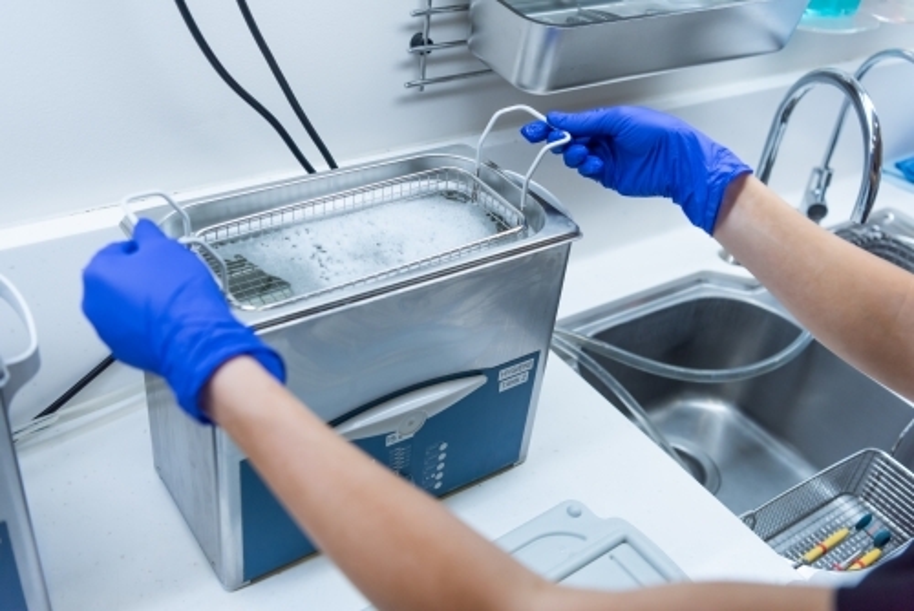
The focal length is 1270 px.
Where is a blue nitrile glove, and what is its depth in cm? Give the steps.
Position in the image: (646, 156)
Opposite edges: (531, 123), (728, 183)
Span in pixels = √((728 − 531)² + (183 − 123)²) = 206 px
Actual span ≈ 17.3 cm
Depth = focal length × actual span ÷ span in pixels = 1270 × 17.3 ÷ 206 = 106.7 cm
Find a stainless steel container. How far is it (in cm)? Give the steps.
Position in the image: (377, 363)
Opposite edges: (183, 509), (571, 224)
Span in pixels = √((571 − 183)² + (509 − 224)²) = 481 px
Actual span ≈ 36.0 cm
Depth = focal length × actual span ÷ span in pixels = 1270 × 36.0 ÷ 481 = 95.1 cm
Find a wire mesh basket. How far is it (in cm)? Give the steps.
Position in the image: (353, 202)
Opposite edges: (134, 224), (569, 139)
Span in pixels = √((569 − 134)² + (224 − 139)²) = 443 px
Actual span ≈ 33.4 cm
Depth = focal length × actual span ÷ span in pixels = 1270 × 33.4 ÷ 443 = 95.8 cm
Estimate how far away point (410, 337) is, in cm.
92.4
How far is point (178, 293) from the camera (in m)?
0.796
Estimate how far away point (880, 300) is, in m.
0.997
